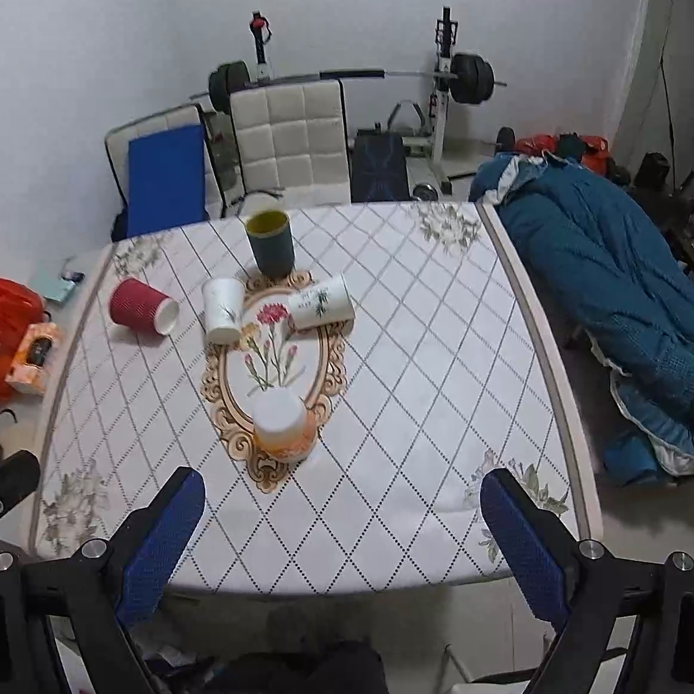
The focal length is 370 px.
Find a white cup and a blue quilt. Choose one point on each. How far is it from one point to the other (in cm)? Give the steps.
White cup: pixel (223, 309), depth ~ 52.3 cm
Blue quilt: pixel (637, 317), depth ~ 90.5 cm
Offset across the image ~ 114.3 cm
Depth offset = 90.5 - 52.3 = 38.2 cm
Distance = sqrt(offset across the image**2 + depth offset**2) = sqrt(114.3**2 + 38.2**2) = 120.5 cm
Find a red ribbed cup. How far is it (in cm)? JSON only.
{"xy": [142, 306], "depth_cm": 53.0}
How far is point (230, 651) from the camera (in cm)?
86.0
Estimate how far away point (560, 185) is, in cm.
129.9
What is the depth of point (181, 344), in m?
0.567
